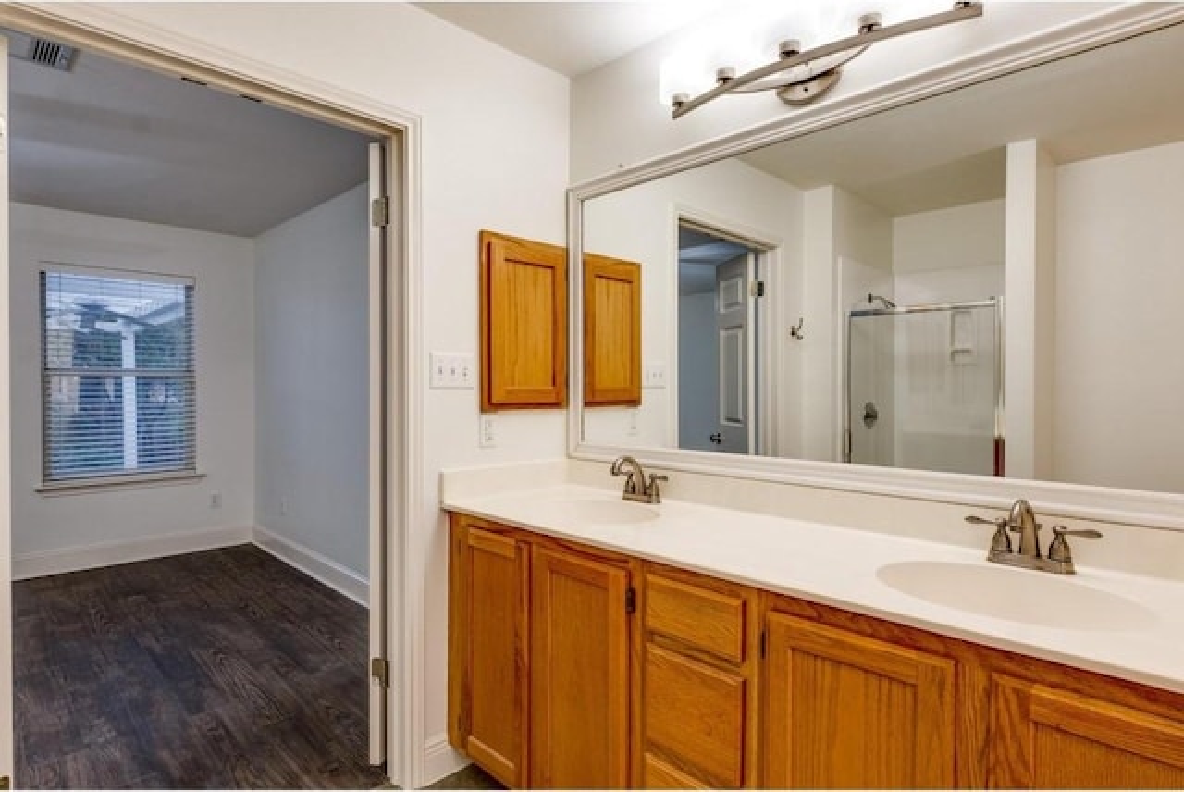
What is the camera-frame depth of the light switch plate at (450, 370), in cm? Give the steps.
Edges: (428, 370), (477, 370)
True size across the view ~ 15.7 cm
Apparent size = 477 - 428 = 49 px
Focal length ~ 620 px
Depth = focal length * true size / apparent size = 620 * 15.7 / 49 = 198.7 cm
